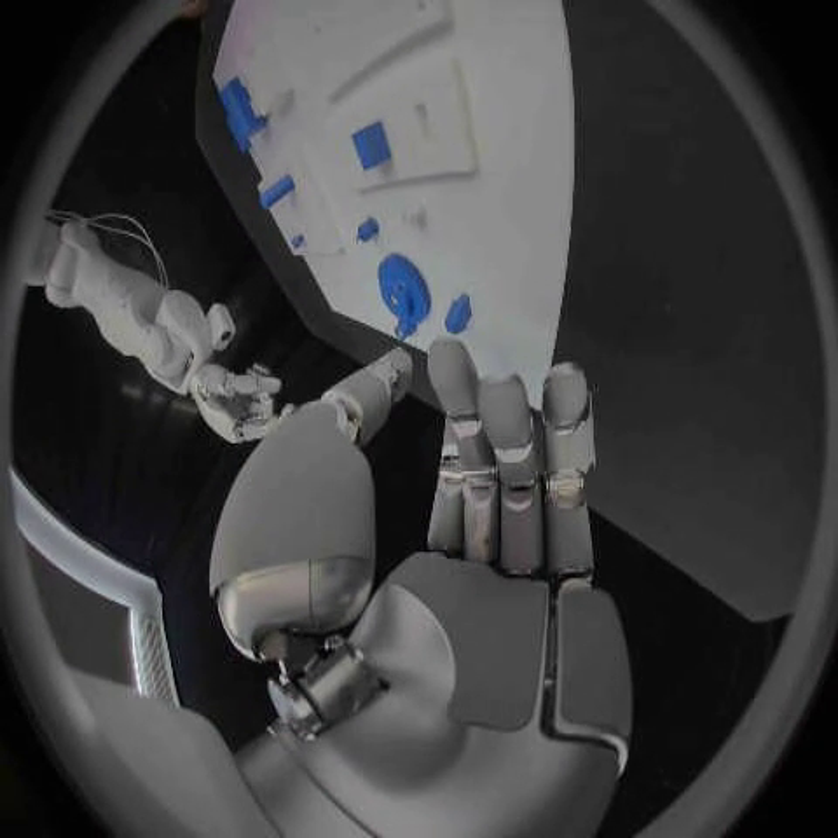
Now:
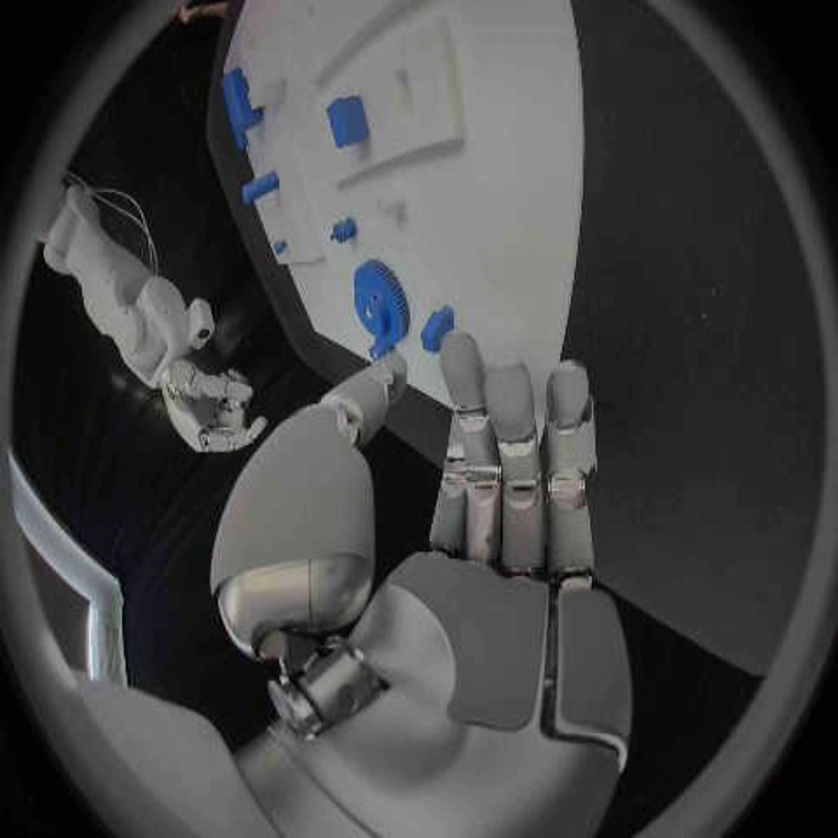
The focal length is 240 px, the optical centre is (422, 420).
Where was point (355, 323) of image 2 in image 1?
[380, 307]
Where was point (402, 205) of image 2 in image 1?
[423, 213]
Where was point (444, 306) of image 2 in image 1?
[462, 295]
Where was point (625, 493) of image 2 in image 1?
[618, 440]
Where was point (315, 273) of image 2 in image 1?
[335, 263]
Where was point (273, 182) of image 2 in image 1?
[288, 186]
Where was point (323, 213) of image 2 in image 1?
[343, 214]
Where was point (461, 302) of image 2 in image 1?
[476, 293]
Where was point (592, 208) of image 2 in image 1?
[581, 226]
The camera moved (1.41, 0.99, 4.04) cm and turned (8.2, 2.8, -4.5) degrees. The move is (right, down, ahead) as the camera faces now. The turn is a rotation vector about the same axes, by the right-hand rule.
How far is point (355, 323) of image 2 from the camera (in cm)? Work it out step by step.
In image 1: (380, 307)
Lens distortion: too large to triangulate
Depth ≈ 27.4 cm
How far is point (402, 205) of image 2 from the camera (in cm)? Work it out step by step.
In image 1: (423, 213)
Lens distortion: too large to triangulate
Depth ≈ 12.6 cm
